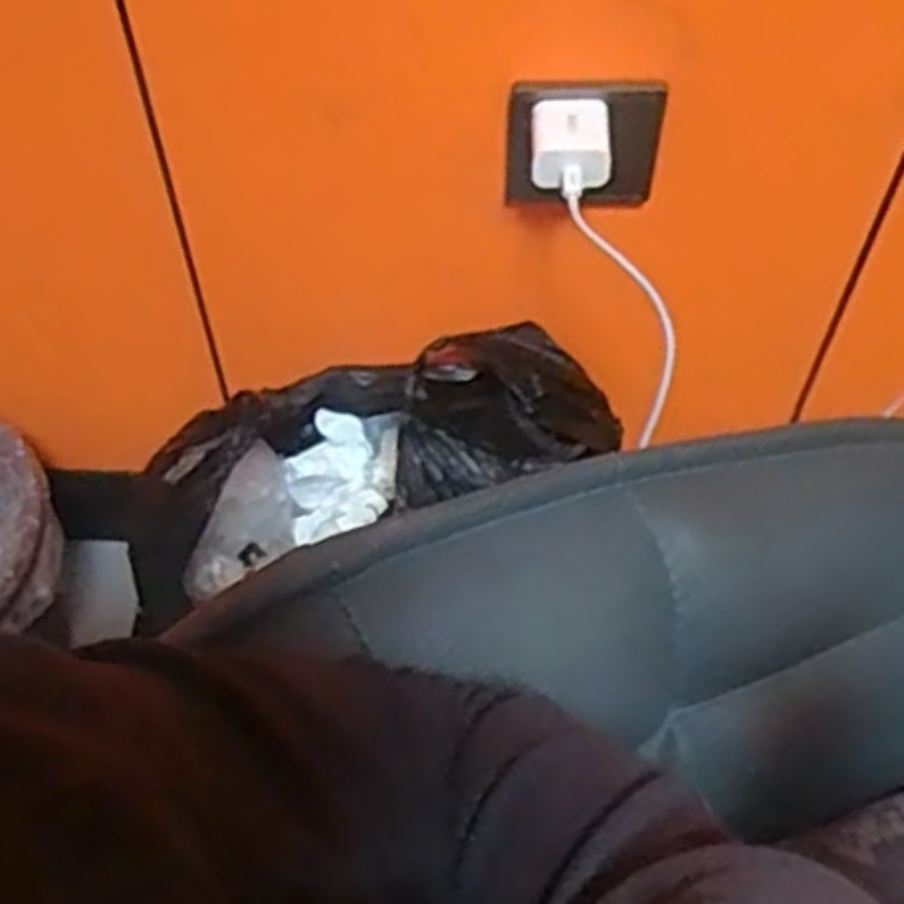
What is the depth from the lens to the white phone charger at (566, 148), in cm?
63.1
